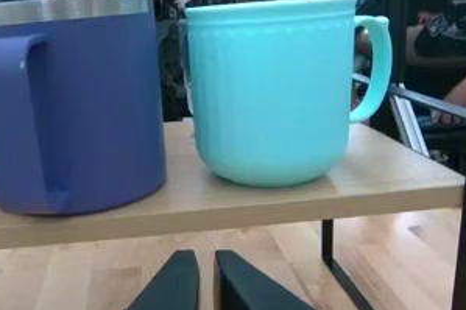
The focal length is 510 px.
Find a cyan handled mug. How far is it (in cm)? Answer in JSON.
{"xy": [268, 49], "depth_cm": 22.9}
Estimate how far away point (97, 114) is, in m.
0.237
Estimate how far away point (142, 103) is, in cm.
25.4
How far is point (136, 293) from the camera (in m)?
0.445
